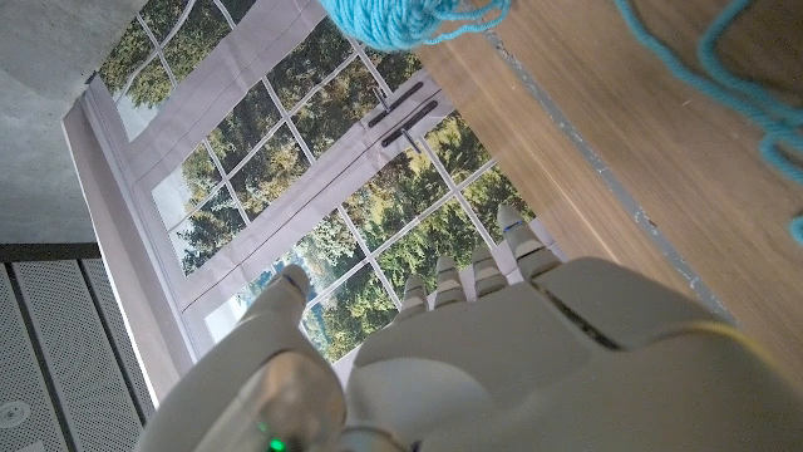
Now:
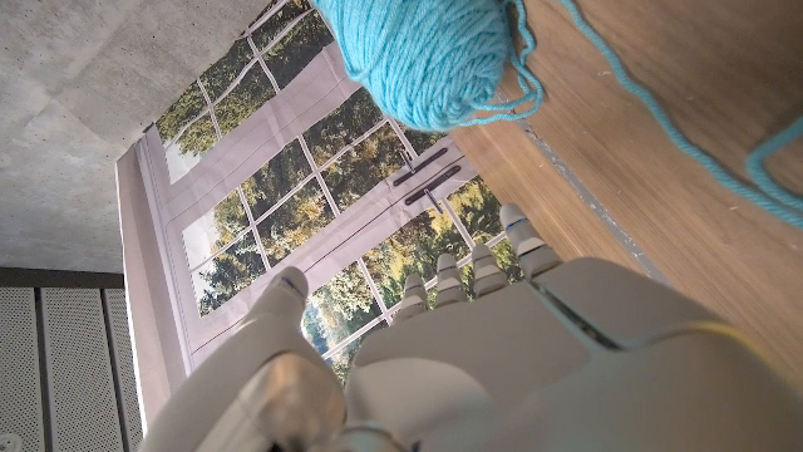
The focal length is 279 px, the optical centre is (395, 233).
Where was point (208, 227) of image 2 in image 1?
[179, 185]
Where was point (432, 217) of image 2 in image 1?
[410, 158]
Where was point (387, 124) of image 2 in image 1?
[357, 59]
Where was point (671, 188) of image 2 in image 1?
[632, 91]
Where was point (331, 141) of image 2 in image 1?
[299, 81]
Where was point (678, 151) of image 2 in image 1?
[638, 46]
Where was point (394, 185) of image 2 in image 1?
[369, 126]
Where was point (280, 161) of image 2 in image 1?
[245, 108]
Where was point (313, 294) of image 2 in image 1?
[297, 246]
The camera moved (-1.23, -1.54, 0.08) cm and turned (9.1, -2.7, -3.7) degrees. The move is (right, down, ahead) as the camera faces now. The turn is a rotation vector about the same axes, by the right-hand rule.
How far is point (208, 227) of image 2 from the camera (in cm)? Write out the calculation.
Same point in image 1: (179, 185)
Lens distortion: small
Without the rotation = (179, 185) rotated by (-9.1, 2.7, 3.7) degrees = (205, 218)
Parallax in y = 218 - 227 = -9 px, too small to triangulate
Estimated depth ≈ 71.2 cm
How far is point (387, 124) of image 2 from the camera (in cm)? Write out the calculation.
Same point in image 1: (357, 59)
Lens distortion: small, but non-square pixels can throw off triangulation
Estimated depth ≈ 61.3 cm
